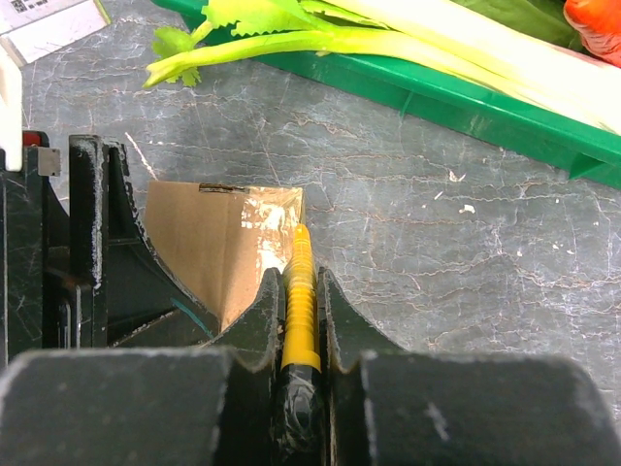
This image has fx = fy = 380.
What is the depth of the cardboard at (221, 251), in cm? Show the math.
Physical span ≈ 7.5 cm
Edge pixels: (219, 318), (225, 185)
Apparent span = √((225 − 219)² + (318 − 185)²) = 133 px
Depth = focal length × physical span ÷ apparent span = 380 × 7.5 ÷ 133 = 21.4 cm
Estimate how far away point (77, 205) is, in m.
0.13
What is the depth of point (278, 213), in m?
0.22
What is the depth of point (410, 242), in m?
0.26
